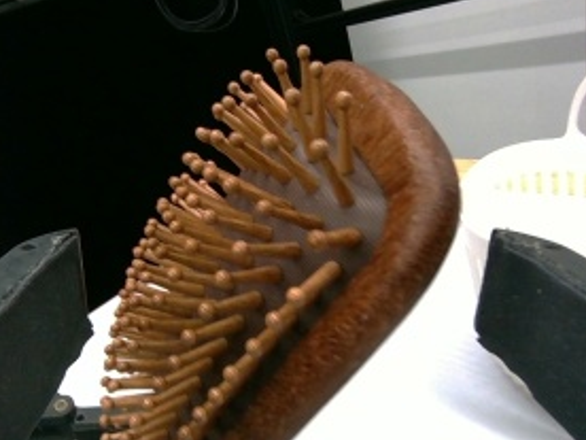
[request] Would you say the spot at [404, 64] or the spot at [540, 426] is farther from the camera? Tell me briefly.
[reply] That's the spot at [404, 64].
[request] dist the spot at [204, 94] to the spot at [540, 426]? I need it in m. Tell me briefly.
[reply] It's about 1.36 metres.
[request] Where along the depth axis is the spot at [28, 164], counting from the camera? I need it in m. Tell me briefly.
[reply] The depth is 1.12 metres.
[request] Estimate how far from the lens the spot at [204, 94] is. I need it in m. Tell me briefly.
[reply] Close to 1.44 metres.
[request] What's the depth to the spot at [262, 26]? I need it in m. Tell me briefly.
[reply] Roughly 1.47 metres from the viewpoint.
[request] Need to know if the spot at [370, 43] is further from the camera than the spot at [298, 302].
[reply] Yes.
